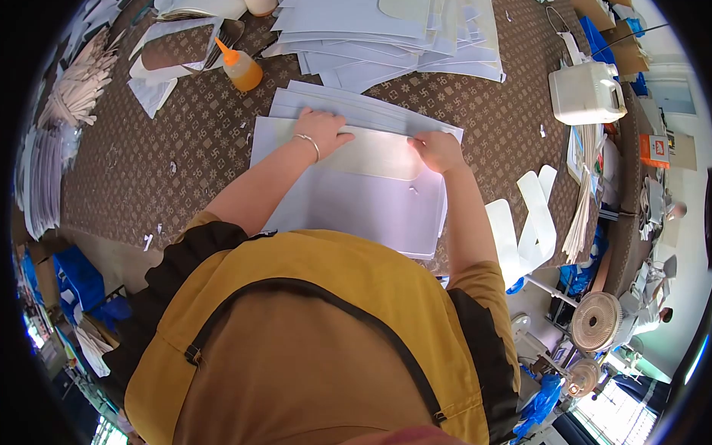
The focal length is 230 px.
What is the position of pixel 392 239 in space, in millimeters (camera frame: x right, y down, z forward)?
(80, 37, 509)

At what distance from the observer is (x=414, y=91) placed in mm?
468

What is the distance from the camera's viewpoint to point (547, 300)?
5.283ft

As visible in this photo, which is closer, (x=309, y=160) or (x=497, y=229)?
(x=309, y=160)

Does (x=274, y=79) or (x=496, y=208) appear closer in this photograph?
(x=274, y=79)

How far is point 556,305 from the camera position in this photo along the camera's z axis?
152.6cm

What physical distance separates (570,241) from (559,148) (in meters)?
0.38

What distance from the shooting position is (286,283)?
19.5 cm

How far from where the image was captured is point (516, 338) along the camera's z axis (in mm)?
1586

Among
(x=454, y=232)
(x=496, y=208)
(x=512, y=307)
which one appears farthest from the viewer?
(x=512, y=307)

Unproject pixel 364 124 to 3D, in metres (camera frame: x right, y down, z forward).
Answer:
(0.017, -0.207, 0.464)

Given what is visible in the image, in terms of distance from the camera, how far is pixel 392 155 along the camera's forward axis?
0.47 m

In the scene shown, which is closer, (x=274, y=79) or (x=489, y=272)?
(x=489, y=272)

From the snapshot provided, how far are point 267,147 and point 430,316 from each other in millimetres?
416

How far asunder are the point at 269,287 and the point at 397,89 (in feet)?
1.58

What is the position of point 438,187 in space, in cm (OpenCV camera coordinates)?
(18.8, -8.0, 50.5)

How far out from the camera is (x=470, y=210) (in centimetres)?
36.6

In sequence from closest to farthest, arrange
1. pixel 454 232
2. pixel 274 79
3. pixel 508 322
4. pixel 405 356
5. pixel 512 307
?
pixel 405 356 → pixel 508 322 → pixel 454 232 → pixel 274 79 → pixel 512 307

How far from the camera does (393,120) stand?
469 mm

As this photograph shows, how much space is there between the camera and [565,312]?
1457 mm

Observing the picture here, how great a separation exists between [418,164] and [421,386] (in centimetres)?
42.7

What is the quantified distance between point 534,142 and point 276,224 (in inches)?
30.35

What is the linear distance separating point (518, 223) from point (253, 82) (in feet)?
2.61
